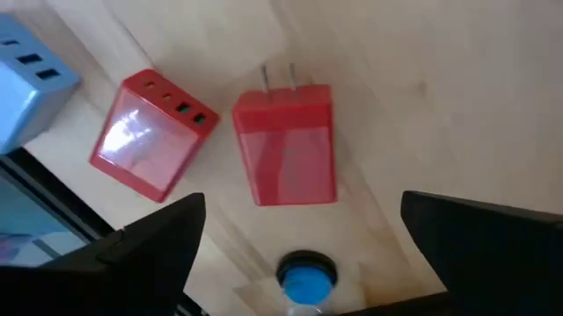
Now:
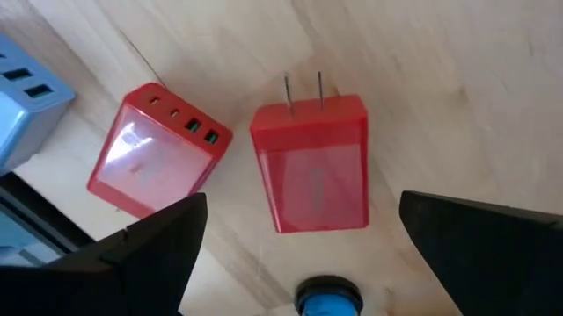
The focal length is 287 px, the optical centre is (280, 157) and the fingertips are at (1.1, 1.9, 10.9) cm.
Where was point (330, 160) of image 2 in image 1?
[302, 141]
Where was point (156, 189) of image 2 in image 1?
[150, 164]
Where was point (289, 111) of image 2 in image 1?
[267, 97]
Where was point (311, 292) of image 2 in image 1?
[291, 265]
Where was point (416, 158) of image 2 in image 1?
[382, 143]
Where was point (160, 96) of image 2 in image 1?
[155, 81]
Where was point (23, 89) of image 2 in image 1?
[35, 72]
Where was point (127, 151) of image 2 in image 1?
[124, 130]
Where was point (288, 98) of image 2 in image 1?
[266, 86]
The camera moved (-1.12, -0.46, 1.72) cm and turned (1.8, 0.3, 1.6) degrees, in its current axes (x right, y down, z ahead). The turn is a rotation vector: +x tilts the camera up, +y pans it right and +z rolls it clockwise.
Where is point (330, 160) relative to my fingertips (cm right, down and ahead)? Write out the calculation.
Same point in image 1: (302, 141)
Lens distortion: small
With the camera's turn undone = (302, 141) rotated by (-1.8, -0.3, -1.6) degrees = (300, 149)
Parallax in x = 300 − 330 = -30 px
Pixels from centre = 300 − 280 = 20 px
Depth = (focal length × move right − pixels from centre × move ahead) / parallax = (287 × (-1.12) − 20 × 1.72) / (-30) = (-321.44 − 34.4) / (-30) = -355.84 / (-30) = 11.9 cm
Right of the camera = (x − centre x) × depth / focal length = (330 − 280) × 11.9 / 287 = 2.1 cm
Down from the camera = (y − centre y) × depth / focal length = (160 − 157) × 11.9 / 287 = 0.1 cm
Offset = (right, down, depth) − fingertips = (2.1, 0.1, 11.9) − (1.1, 1.9, 10.9) = (1.0, -1.8, 1.0) cm
Would the fingertips close on that exact spot? maybe
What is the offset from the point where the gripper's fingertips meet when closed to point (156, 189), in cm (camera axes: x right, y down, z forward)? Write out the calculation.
Same point in image 1: (150, 164)
Lens distortion: small
With the camera's turn undone = (150, 164) rotated by (-1.8, -0.3, -1.6) degrees = (148, 177)
Parallax in y = 177 − 189 = -12 px
Pixels from centre = 177 − 157 = 20 px
Depth = (focal length × move down − pixels from centre × move ahead) / parallax = (287 × (-0.46) − 20 × 1.72) / (-12) = (-132.02 − 34.4) / (-12) = -166.42 / (-12) = 13.9 cm
Right of the camera = (x − centre x) × depth / focal length = (156 − 280) × 13.9 / 287 = -6.0 cm
Down from the camera = (y − centre y) × depth / focal length = (189 − 157) × 13.9 / 287 = 1.5 cm
Offset = (right, down, depth) − fingertips = (-6.0, 1.5, 13.9) − (1.1, 1.9, 10.9) = (-7.1, -0.4, 3.0) cm
Would the fingertips close on that exact spot? no
